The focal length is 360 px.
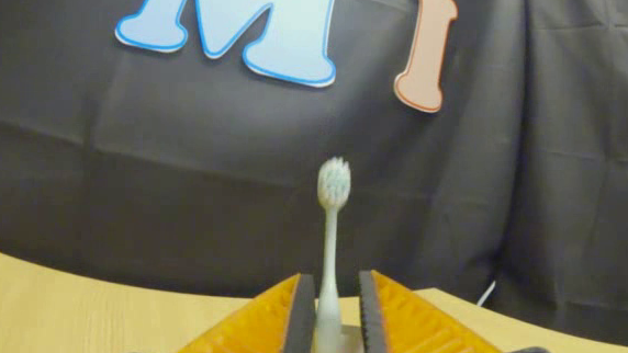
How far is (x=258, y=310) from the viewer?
0.113 meters

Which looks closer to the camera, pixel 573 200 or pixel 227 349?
pixel 227 349

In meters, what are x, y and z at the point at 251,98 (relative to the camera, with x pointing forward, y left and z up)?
(0.611, 0.114, 0.158)

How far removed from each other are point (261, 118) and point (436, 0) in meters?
0.561

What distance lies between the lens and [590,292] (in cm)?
64.0

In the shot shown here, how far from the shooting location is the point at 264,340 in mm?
93

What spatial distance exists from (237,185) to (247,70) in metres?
0.236

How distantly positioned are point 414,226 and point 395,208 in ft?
0.259

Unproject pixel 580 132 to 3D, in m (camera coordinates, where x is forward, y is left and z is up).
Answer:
(0.725, -0.696, 0.103)

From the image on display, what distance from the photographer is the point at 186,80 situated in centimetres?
55.5

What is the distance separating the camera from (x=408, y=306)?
11.4 centimetres

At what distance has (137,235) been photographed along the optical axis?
0.549 metres

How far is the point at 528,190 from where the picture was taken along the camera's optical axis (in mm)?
821

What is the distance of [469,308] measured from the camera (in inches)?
24.56

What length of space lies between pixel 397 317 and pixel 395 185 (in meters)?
0.661

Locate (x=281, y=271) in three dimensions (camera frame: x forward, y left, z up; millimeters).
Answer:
(664, 65, -212)

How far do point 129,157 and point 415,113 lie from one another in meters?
0.603

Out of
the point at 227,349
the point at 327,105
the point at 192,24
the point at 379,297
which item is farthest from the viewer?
the point at 327,105

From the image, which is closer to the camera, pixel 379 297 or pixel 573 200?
pixel 379 297

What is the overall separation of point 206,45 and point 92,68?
8.27 inches

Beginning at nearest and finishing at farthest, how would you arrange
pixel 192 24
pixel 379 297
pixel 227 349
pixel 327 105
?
pixel 227 349 < pixel 379 297 < pixel 192 24 < pixel 327 105

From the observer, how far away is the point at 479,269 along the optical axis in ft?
2.947

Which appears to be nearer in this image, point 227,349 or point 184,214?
point 227,349
